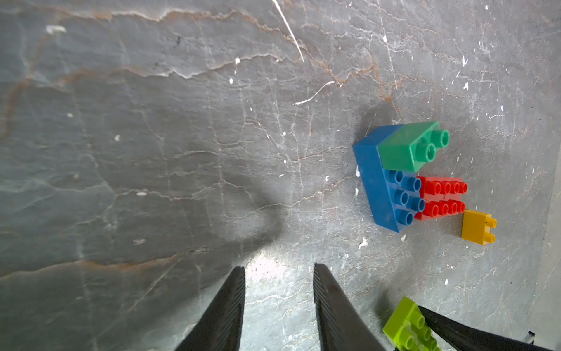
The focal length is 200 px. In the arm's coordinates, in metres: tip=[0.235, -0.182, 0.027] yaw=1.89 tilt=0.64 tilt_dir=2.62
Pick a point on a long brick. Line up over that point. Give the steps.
Long brick: at (379, 188)
Spot straight below the gripper: (264, 262)
Gap right in the image: about 0.079 m
Gap up in the image: about 0.035 m
Image right, in the arm's axes = (cos(yaw), sin(yaw)) = (cos(1.89), sin(1.89)) = (-0.314, 0.949)
Image up, in the arm's axes = (-sin(yaw), cos(yaw)) = (-0.949, -0.314)
Move = gap right * image right + gap up * image up = 0.079 * (-0.314, 0.949) + 0.035 * (-0.949, -0.314) = (-0.058, 0.064) m
New position = tip + move = (0.235, -0.182) + (-0.058, 0.064) = (0.177, -0.118) m
Length of the move = sqrt((-0.058)^2 + 0.064^2) = 0.086 m
Lined up already (within 0.02 m)? 0.086 >= 0.02, so no
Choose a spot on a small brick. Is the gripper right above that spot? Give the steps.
Small brick: at (408, 148)
Spot straight below the gripper: (264, 262)
Gap right in the image: about 0.066 m
Gap up in the image: about 0.059 m
Image right, in the arm's axes = (cos(yaw), sin(yaw)) = (cos(1.89), sin(1.89)) = (-0.314, 0.949)
Image up, in the arm's axes = (-sin(yaw), cos(yaw)) = (-0.949, -0.314)
Move = gap right * image right + gap up * image up = 0.066 * (-0.314, 0.949) + 0.059 * (-0.949, -0.314) = (-0.077, 0.044) m
New position = tip + move = (0.235, -0.182) + (-0.077, 0.044) = (0.158, -0.138) m
Length of the move = sqrt((-0.077)^2 + 0.044^2) = 0.089 m
Lined up (within 0.02 m)? 0.089 >= 0.02, so no
